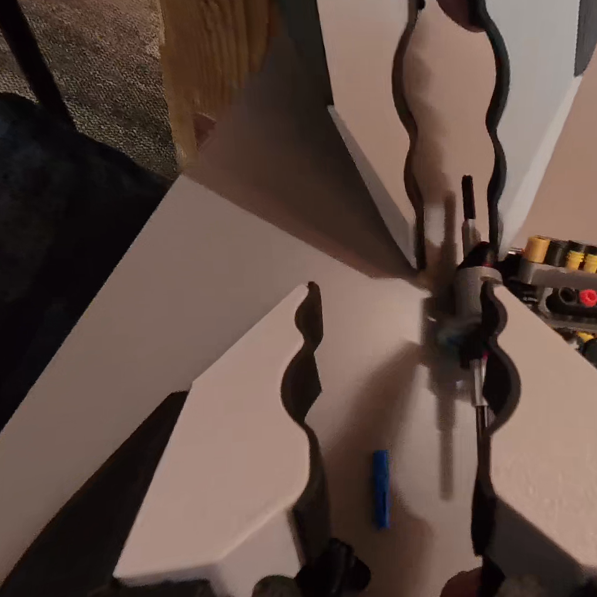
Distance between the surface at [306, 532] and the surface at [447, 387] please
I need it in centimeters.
Around 10.6 centimeters

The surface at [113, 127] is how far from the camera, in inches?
Around 42.7 inches

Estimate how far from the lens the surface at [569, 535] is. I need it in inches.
Around 2.2 inches

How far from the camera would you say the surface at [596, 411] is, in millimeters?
Around 75 millimeters

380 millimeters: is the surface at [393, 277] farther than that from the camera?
No

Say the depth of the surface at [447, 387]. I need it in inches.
Around 6.4 inches

